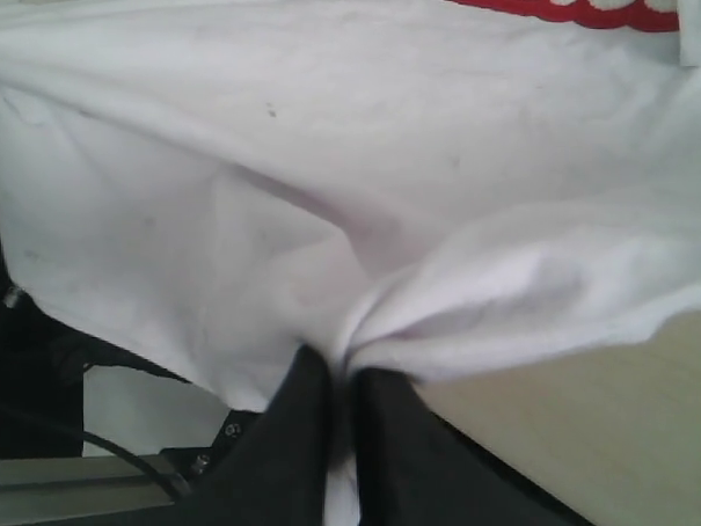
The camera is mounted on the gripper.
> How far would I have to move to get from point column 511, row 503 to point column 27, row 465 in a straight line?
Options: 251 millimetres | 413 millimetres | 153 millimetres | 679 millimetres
251 millimetres
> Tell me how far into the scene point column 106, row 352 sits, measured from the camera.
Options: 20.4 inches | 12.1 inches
20.4 inches
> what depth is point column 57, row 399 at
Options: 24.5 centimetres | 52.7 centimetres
52.7 centimetres
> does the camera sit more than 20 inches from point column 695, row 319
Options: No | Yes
No
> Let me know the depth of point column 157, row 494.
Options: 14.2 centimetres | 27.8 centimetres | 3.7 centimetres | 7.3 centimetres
27.8 centimetres
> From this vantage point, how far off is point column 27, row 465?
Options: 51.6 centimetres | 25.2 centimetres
25.2 centimetres
